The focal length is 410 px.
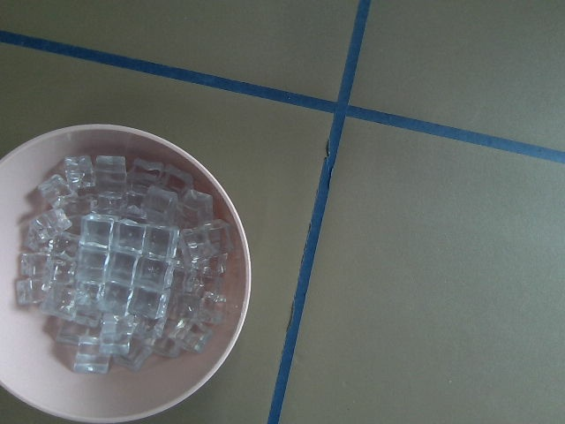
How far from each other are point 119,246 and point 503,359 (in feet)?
1.16

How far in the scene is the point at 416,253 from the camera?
0.37 meters

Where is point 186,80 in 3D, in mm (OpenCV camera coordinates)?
(-86, -116, 365)

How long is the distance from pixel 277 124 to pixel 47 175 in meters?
0.19

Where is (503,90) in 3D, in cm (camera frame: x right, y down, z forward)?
(19.9, -10.9, 36.9)

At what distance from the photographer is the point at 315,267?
372 mm

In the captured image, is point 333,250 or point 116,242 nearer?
point 116,242

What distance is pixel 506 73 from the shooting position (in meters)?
0.37

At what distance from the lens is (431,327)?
37.6 cm

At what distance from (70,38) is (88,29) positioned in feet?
0.06

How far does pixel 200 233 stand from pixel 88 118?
0.16 meters

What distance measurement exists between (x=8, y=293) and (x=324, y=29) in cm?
34.1

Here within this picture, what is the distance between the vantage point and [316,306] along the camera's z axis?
37.4cm

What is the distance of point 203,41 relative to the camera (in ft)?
1.19

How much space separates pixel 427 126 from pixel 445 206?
7.4 cm

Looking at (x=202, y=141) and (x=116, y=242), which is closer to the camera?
(x=116, y=242)

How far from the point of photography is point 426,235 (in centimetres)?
37.3

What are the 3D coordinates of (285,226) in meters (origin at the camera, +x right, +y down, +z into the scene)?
(0.002, 0.014, 0.370)

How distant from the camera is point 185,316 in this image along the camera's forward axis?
32.4cm

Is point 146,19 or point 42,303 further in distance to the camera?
point 146,19

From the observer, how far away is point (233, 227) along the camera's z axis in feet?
0.98
